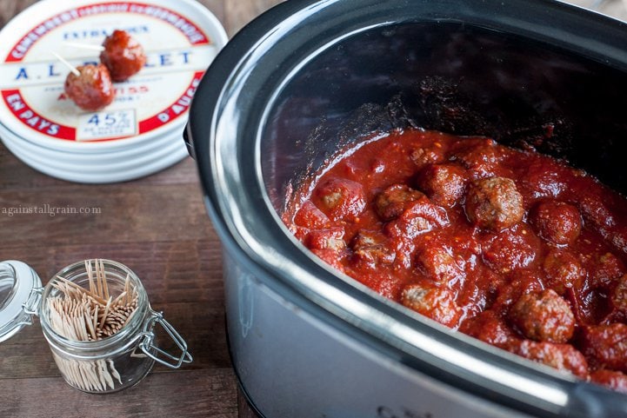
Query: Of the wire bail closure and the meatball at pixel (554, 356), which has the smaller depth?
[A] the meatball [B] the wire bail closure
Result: [A]
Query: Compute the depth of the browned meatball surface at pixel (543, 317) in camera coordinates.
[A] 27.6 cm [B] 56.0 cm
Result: [B]
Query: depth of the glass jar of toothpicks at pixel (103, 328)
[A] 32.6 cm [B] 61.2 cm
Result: [B]
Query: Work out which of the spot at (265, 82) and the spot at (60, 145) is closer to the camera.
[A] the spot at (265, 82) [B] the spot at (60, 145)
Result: [A]
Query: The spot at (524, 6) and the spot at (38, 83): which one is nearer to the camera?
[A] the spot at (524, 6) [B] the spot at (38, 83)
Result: [A]
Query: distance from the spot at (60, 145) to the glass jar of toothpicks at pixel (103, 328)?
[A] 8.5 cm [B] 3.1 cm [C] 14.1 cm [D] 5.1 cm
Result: [C]
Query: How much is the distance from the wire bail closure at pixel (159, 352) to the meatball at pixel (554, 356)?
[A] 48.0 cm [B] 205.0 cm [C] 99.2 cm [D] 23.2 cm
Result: [D]
